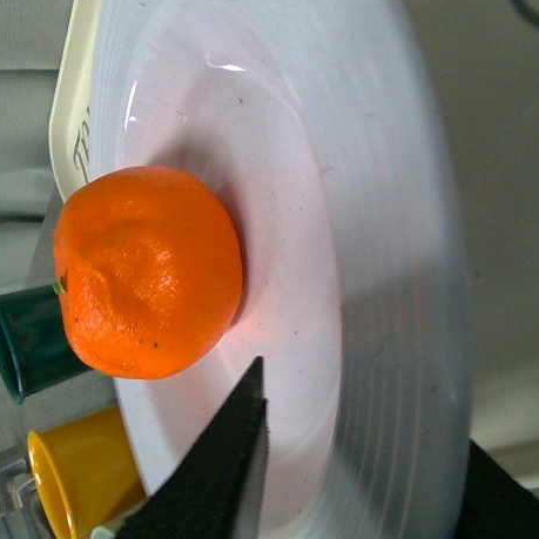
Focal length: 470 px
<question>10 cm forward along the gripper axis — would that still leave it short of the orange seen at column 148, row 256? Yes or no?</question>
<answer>no</answer>
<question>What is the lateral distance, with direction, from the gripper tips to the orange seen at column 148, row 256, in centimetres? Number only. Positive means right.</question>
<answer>-4.4</answer>
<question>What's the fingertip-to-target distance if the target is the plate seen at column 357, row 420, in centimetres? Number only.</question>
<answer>2.4</answer>
